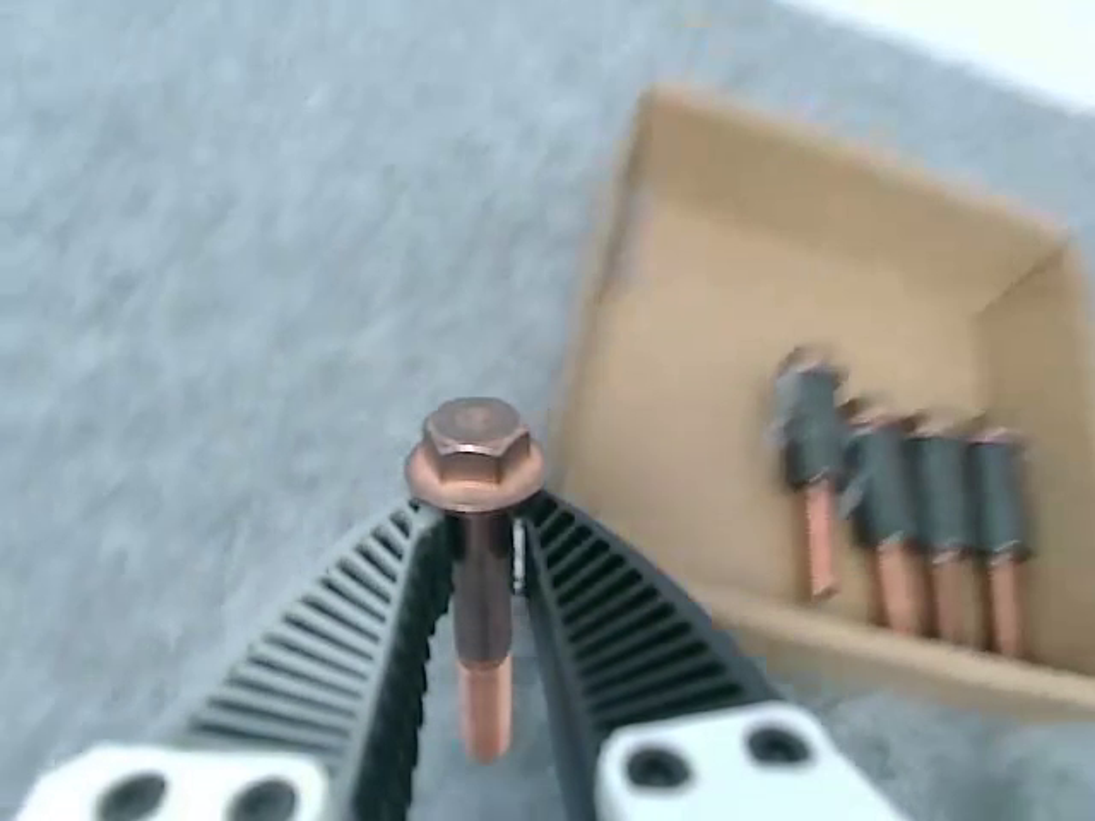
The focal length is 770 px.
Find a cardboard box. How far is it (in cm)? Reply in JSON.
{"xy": [758, 238], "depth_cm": 26.7}
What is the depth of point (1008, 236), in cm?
25.0
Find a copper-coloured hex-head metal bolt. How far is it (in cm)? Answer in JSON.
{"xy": [808, 377], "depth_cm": 22.8}
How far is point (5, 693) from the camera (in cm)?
16.4
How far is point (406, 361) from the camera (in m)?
0.22
